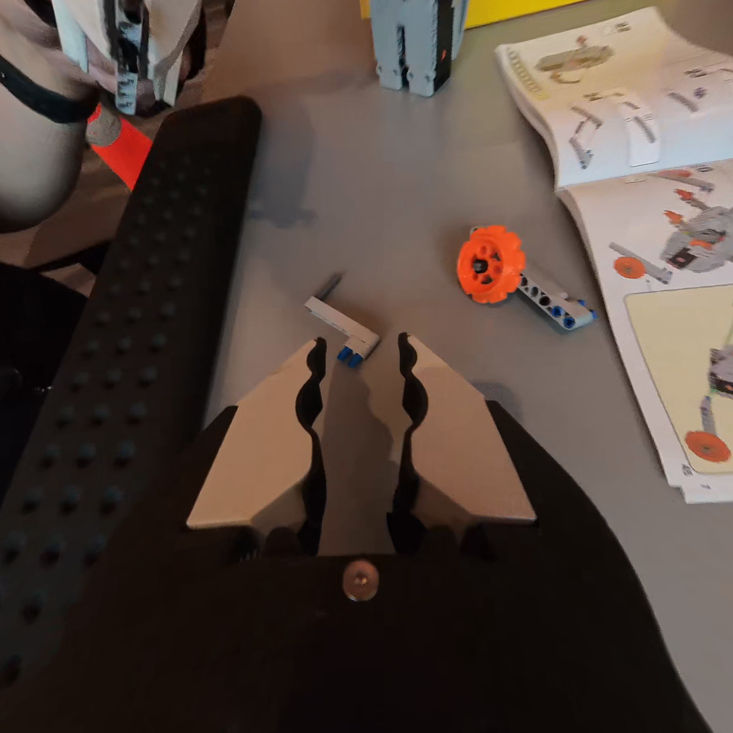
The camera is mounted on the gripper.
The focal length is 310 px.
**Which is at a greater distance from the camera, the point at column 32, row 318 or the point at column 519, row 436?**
The point at column 32, row 318 is farther.

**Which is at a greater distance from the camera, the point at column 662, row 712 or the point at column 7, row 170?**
The point at column 7, row 170 is farther.

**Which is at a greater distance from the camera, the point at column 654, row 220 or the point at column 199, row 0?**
The point at column 654, row 220 is farther.

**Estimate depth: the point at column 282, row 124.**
289 mm.

